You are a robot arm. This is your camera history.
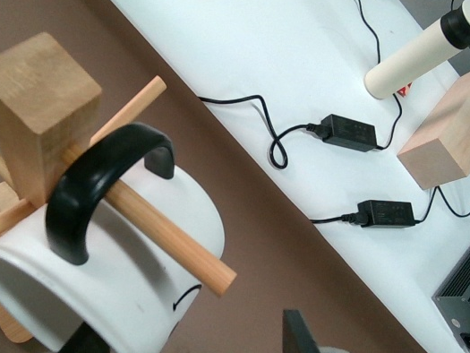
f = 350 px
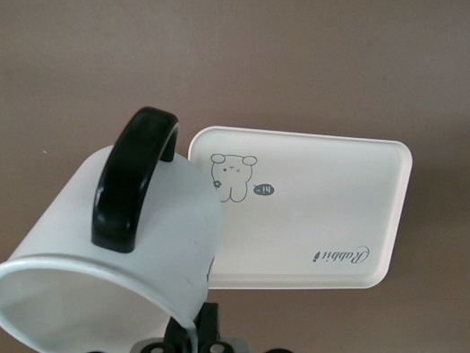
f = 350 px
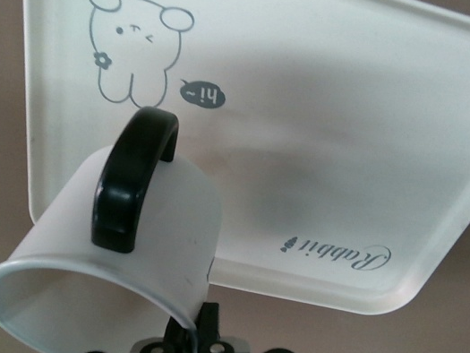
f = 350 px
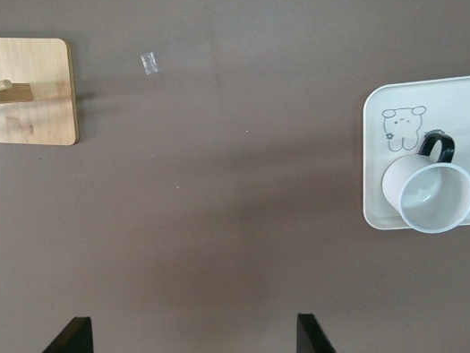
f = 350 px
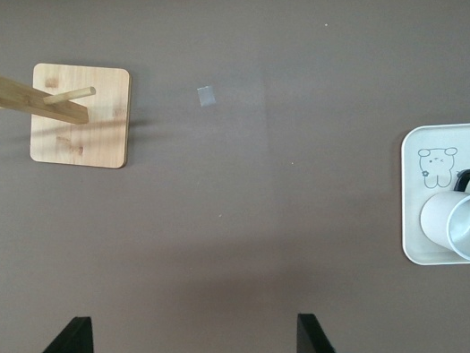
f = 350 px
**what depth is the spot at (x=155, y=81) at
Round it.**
22 inches

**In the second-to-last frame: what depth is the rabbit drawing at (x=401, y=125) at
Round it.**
20 inches

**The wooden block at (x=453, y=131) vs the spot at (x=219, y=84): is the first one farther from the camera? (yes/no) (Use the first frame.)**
Yes

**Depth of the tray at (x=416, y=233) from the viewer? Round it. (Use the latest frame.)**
22 inches

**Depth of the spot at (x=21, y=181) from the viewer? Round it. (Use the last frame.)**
23 inches

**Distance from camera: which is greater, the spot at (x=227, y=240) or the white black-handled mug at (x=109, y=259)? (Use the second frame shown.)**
The spot at (x=227, y=240)

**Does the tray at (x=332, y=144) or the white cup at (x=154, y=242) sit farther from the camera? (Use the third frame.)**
The tray

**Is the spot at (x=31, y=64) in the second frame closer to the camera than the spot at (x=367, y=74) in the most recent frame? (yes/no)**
Yes

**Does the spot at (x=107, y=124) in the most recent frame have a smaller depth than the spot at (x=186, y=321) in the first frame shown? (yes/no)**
No

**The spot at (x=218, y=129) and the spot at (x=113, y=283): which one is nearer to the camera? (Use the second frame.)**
The spot at (x=113, y=283)

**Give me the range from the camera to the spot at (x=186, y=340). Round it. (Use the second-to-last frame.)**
25 inches

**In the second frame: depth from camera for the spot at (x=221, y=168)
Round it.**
18 inches

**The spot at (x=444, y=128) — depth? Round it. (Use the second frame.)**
20 inches

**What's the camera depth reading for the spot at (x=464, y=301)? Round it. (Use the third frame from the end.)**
12 inches

